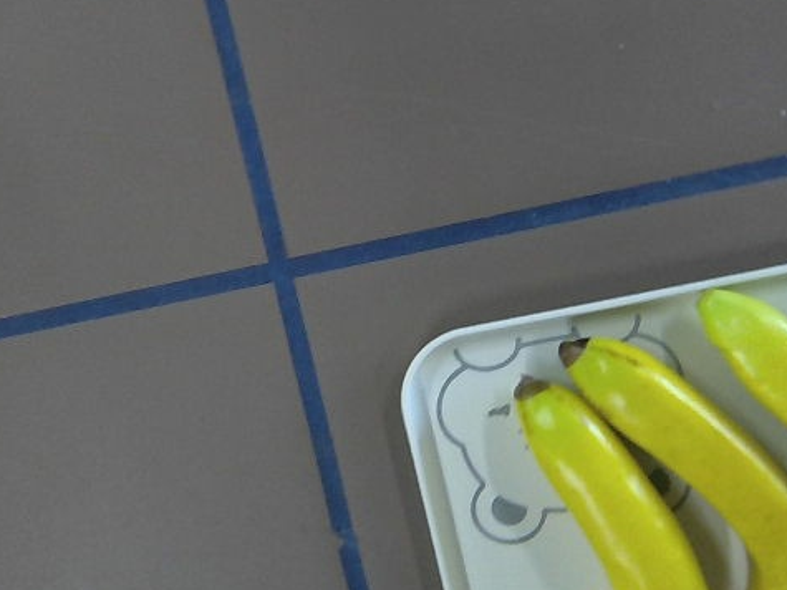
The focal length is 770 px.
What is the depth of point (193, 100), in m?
0.358
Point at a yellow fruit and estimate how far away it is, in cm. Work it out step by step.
Position in the image: (633, 531)
Endpoints: (583, 531), (660, 495)
Size in pixels = √((660 − 583)² + (531 − 495)²) = 85 px
Physical size ≈ 3.6 cm
Depth = focal length × physical size / size in pixels = 770 × 3.6 / 85 = 32.6 cm
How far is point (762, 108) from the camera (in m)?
0.341
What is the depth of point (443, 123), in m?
0.351
